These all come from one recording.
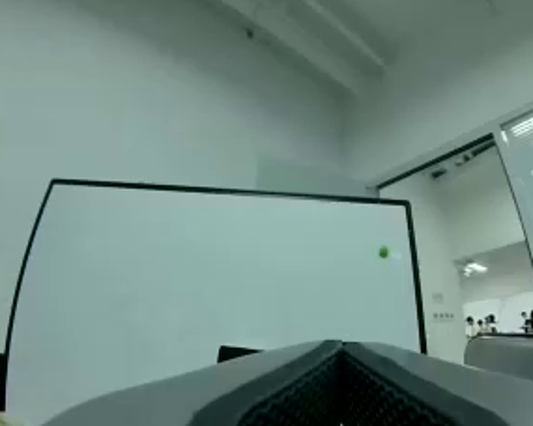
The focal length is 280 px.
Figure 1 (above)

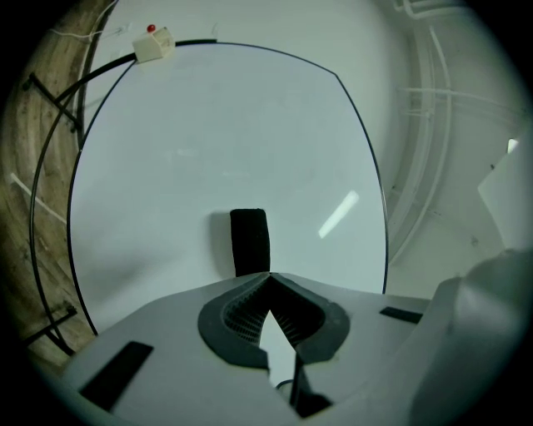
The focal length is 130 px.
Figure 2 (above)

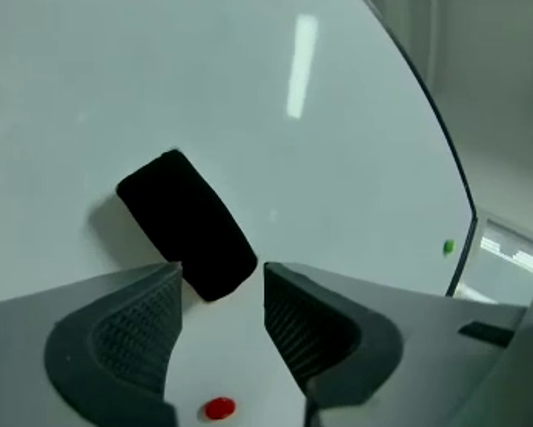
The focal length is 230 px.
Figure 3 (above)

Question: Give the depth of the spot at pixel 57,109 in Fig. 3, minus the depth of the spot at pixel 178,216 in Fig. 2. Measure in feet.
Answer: -0.2 feet.

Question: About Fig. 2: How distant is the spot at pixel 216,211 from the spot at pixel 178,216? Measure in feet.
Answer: 0.2 feet.

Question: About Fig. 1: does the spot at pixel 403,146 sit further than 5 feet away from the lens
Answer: Yes.

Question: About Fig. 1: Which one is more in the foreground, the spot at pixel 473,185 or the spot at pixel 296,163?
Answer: The spot at pixel 296,163.

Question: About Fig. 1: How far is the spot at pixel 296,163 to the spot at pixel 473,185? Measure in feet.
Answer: 7.2 feet.

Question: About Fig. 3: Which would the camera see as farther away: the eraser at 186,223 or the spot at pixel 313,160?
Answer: The spot at pixel 313,160.

